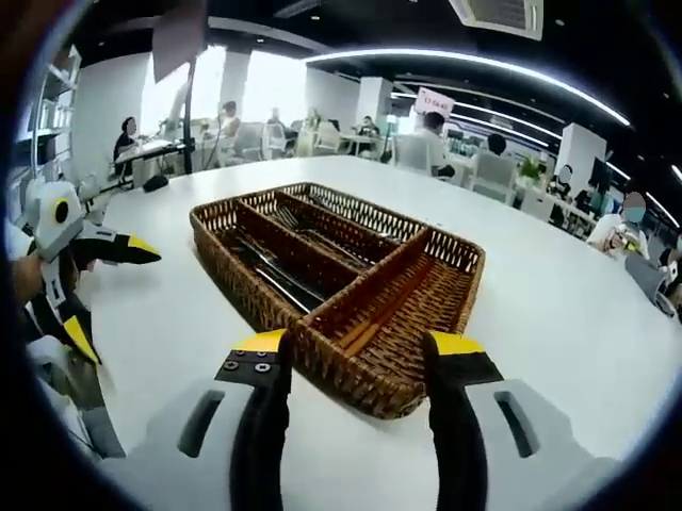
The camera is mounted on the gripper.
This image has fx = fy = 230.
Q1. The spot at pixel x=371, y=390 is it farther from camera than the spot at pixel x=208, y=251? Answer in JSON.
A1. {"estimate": false}

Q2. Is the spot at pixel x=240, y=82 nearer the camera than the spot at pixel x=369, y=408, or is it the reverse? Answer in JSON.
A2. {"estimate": "spot at pixel x=369, y=408"}

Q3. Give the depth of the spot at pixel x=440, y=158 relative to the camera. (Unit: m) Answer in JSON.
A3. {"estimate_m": 1.883}

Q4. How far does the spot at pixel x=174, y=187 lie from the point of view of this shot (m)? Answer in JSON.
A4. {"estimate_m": 0.481}

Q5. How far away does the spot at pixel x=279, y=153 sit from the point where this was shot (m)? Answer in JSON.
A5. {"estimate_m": 3.059}

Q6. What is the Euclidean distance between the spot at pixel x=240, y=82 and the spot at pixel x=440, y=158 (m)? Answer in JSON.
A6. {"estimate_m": 3.205}

